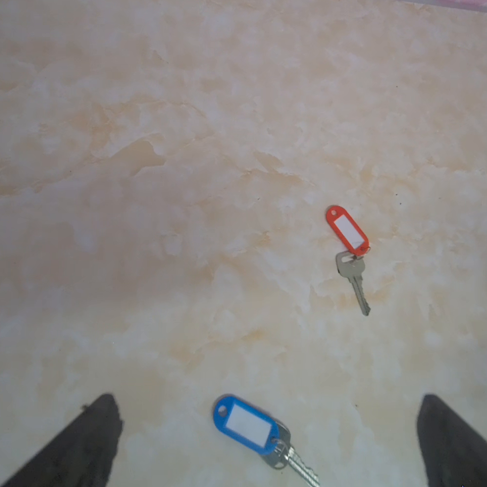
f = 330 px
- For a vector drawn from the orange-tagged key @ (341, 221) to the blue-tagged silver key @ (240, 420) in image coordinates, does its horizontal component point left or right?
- Left
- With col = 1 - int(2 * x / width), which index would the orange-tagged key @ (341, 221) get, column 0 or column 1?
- Column 0
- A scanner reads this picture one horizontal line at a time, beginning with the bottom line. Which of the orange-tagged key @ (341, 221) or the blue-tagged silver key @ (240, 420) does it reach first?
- The blue-tagged silver key
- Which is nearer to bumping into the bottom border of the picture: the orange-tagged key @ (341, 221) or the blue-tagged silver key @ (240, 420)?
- The blue-tagged silver key
